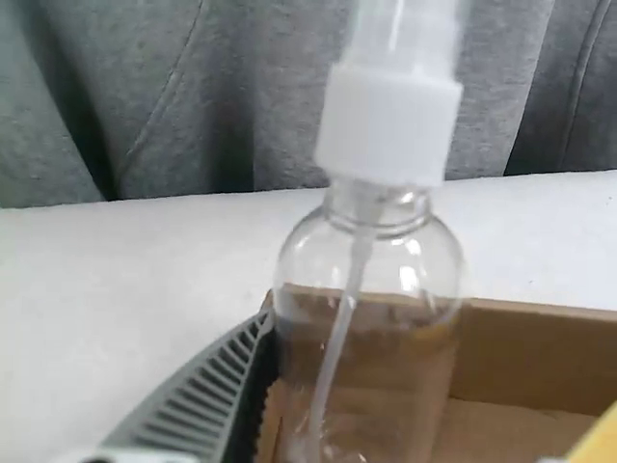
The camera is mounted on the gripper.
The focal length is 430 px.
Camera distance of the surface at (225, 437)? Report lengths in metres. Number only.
0.082
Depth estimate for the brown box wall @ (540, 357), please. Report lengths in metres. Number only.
0.145
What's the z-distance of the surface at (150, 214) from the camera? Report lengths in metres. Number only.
0.250
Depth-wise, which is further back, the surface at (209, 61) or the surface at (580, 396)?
surface at (209, 61)
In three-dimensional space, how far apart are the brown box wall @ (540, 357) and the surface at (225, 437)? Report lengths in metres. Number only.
0.112
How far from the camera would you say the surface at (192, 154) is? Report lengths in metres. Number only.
0.297
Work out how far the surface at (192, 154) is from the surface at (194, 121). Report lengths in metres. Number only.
0.024
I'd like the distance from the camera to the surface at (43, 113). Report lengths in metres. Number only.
0.272
